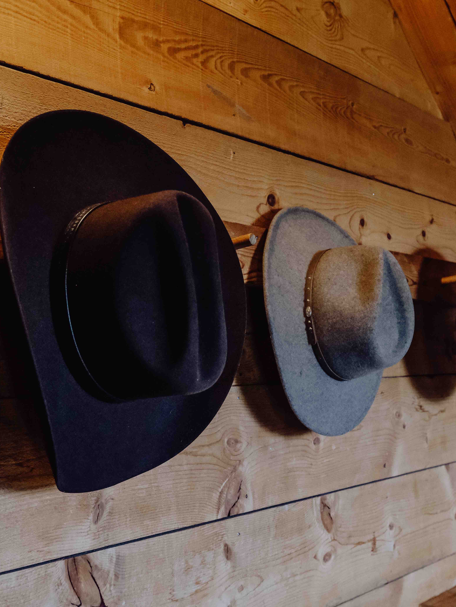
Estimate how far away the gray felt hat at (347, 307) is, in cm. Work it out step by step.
Opposite edges: (294, 206), (336, 436)
Actual size ~ 35.5 cm
Apparent size = sqrt((336 - 294)**2 + (436 - 206)**2) = 234 px
Focal length ~ 780 px
Distance = focal length * actual size / apparent size = 780 * 35.5 / 234 = 118.3 cm
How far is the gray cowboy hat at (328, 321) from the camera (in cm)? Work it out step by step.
Opposite edges: (305, 207), (342, 434)
Actual size ~ 35.0 cm
Apparent size = sqrt((342 - 305)**2 + (434 - 207)**2) = 230 px
Distance = focal length * actual size / apparent size = 780 * 35.0 / 230 = 118.7 cm
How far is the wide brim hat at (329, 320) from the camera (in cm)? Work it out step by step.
Opposite edges: (301, 207), (340, 435)
Actual size ~ 35.3 cm
Apparent size = sqrt((340 - 301)**2 + (435 - 207)**2) = 231 px
Distance = focal length * actual size / apparent size = 780 * 35.3 / 231 = 119.2 cm
